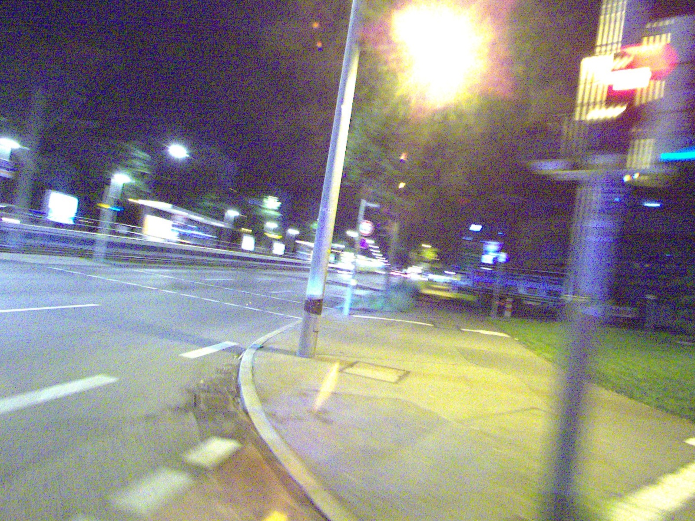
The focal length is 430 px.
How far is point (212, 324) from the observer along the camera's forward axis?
925cm

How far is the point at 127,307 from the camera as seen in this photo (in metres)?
9.67

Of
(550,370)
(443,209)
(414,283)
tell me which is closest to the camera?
(550,370)

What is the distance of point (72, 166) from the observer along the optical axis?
40.0 meters

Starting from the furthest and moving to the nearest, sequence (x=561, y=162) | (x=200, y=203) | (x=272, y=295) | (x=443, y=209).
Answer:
(x=200, y=203), (x=443, y=209), (x=272, y=295), (x=561, y=162)

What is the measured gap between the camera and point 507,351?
1002 cm

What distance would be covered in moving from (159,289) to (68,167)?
111ft

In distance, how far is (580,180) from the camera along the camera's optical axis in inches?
106

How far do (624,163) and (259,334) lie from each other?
7.71 metres

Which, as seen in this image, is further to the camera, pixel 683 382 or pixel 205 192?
pixel 205 192

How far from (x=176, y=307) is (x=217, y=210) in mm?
56942

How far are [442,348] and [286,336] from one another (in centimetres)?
339

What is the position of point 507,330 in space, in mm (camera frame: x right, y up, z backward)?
(5564, -2359, -14684)

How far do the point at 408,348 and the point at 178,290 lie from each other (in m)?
8.78

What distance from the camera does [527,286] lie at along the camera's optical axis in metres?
31.3

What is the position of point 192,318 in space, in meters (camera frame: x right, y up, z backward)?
(-3.45, -1.25, -9.68)

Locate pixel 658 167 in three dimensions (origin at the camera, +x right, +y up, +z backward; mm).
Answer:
(1769, 509, -2393)

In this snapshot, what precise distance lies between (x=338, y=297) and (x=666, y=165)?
66.9 ft

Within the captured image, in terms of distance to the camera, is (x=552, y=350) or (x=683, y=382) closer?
(x=683, y=382)

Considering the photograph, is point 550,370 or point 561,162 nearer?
point 561,162

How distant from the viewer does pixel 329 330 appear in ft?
33.4

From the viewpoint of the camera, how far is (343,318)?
1342 centimetres

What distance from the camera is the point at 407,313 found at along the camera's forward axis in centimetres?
1681
